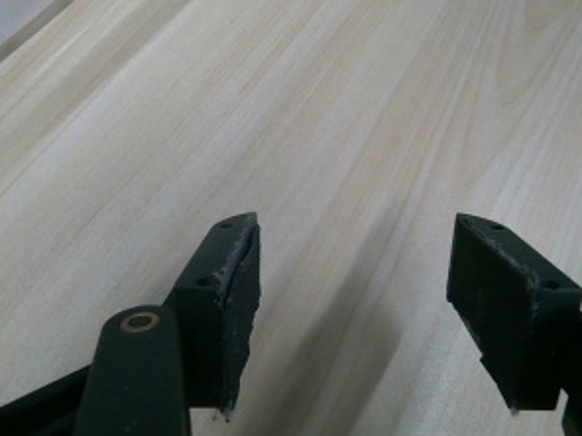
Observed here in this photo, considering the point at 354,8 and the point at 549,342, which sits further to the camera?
the point at 354,8

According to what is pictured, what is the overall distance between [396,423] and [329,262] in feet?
0.161

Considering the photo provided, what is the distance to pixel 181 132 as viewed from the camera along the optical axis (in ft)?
0.464

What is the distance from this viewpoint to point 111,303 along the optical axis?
121 mm

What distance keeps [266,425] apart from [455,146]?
110 mm

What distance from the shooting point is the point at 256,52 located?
15.5cm

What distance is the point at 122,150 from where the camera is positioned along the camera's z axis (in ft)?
0.451

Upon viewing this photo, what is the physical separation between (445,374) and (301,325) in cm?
4.5

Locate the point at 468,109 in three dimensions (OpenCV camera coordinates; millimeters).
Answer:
(67, -41, 156)

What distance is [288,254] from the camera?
131mm

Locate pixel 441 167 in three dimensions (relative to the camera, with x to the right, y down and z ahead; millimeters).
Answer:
(53, -18, 146)

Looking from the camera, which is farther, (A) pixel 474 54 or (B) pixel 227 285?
(A) pixel 474 54

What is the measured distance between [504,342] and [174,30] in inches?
5.71

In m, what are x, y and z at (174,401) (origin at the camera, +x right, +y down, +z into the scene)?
(-0.014, 0.022, 0.052)

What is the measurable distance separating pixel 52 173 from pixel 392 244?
0.107 m

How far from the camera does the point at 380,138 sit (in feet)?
0.485

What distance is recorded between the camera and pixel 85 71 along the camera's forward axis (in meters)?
0.146

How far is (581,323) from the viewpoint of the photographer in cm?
6.5

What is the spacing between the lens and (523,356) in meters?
0.068

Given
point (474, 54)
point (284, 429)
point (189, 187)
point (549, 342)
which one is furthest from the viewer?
point (474, 54)

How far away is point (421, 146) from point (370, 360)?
2.97 inches

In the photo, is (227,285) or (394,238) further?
(394,238)

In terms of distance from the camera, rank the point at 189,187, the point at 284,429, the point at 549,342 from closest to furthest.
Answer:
the point at 549,342, the point at 284,429, the point at 189,187
